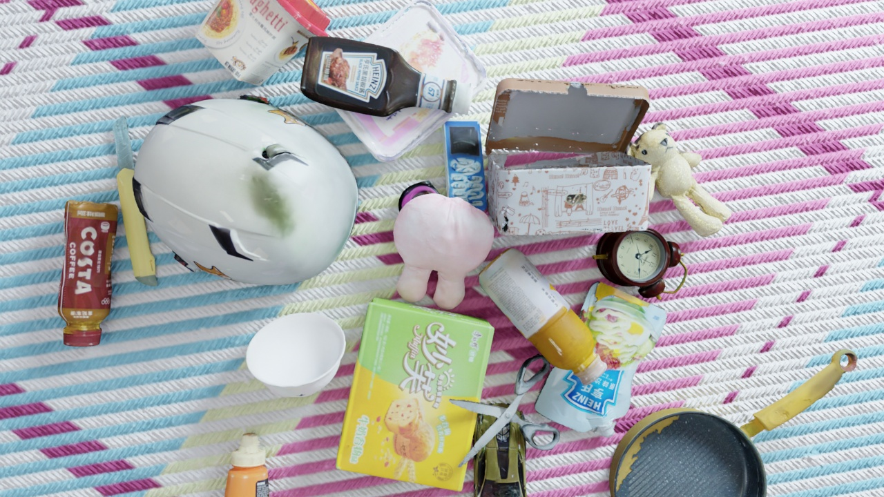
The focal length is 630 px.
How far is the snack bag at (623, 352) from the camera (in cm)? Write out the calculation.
Endpoints: (629, 294), (570, 428)
True span ≈ 18.9 cm
Span in pixels = √((629 − 570)² + (428 − 294)²) = 146 px
Distance = focal length × true span / span in pixels = 630 × 18.9 / 146 = 81.6 cm
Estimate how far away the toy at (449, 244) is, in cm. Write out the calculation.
Endpoints: (444, 196), (444, 309)
True span ≈ 13.9 cm
Span in pixels = 309 − 196 = 113 px
Distance = focal length × true span / span in pixels = 630 × 13.9 / 113 = 77.5 cm
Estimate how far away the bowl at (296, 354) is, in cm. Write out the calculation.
Endpoints: (245, 353), (344, 353)
True span ≈ 12.1 cm
Span in pixels = 344 − 245 = 99 px
Distance = focal length × true span / span in pixels = 630 × 12.1 / 99 = 77.0 cm
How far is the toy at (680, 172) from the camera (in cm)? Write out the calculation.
Endpoints: (638, 136), (722, 226)
True span ≈ 15.6 cm
Span in pixels = √((722 − 638)² + (226 − 136)²) = 123 px
Distance = focal length × true span / span in pixels = 630 × 15.6 / 123 = 79.9 cm
